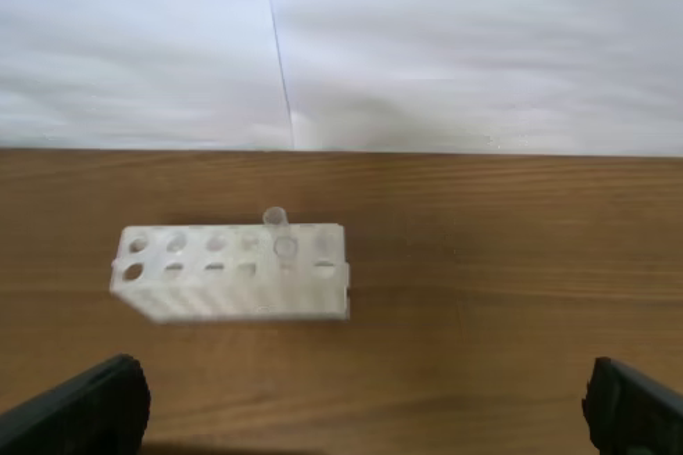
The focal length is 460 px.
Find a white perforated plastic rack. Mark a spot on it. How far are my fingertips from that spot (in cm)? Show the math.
Where the fingertips would meet: pixel (368, 379), depth ≈ 9.8 cm
White perforated plastic rack: pixel (245, 272), depth ≈ 36.2 cm
Forward = object depth - fingertip depth = 36.2 - 9.8 = 26.4 cm
Right of the fingertips ≈ -9.8 cm
Down from the fingertips ≈ -0.7 cm
Distance = √(forward² + right² + down²) = √(26.4² + (-9.8)² + (-0.7)²) = 28.2 cm
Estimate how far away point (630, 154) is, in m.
0.52
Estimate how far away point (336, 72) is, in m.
0.41
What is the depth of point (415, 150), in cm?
51.3
